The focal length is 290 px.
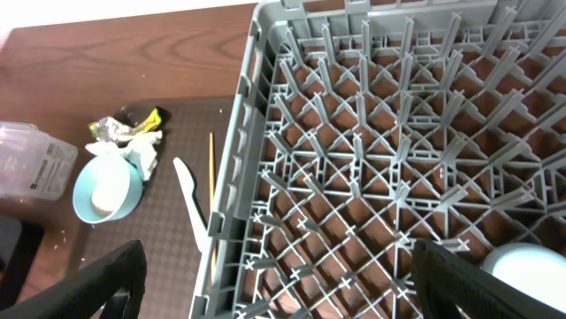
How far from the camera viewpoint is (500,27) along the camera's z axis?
351mm

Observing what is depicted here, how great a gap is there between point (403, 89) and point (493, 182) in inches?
6.42

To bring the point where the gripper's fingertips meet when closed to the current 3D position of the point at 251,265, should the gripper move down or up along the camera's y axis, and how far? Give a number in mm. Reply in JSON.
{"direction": "down", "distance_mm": 100}

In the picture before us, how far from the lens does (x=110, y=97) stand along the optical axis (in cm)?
61.1

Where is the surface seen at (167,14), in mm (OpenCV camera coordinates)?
(-252, -320, 638)

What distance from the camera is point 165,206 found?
48.1cm

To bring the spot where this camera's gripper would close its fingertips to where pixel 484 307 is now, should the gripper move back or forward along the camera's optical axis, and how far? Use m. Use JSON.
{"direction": "back", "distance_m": 0.034}

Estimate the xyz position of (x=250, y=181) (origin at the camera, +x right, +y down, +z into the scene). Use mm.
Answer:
(-43, 34, 422)

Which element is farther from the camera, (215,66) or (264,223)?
(215,66)

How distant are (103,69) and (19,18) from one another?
1.288 ft

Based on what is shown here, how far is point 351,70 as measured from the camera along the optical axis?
442mm

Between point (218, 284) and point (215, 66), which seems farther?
point (215, 66)

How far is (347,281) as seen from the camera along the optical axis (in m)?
0.35

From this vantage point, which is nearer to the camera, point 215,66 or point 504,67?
point 504,67

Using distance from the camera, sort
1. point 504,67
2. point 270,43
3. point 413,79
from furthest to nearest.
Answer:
1. point 270,43
2. point 413,79
3. point 504,67

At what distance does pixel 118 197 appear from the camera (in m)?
0.50

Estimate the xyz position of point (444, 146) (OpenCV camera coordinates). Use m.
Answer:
(0.215, -0.015, 0.374)

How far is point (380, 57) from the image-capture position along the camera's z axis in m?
0.44

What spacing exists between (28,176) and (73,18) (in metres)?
0.47

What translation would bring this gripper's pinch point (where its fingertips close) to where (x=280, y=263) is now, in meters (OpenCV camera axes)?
(0.001, 0.111, 0.302)

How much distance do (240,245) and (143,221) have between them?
0.19 metres

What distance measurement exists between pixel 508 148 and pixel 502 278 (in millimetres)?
171

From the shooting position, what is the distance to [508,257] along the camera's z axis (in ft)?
0.76

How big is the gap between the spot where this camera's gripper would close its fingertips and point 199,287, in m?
0.27

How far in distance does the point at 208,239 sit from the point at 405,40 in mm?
364

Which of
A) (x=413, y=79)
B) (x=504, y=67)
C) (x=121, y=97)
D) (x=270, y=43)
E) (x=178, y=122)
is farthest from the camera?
(x=121, y=97)

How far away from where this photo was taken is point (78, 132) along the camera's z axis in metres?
0.61
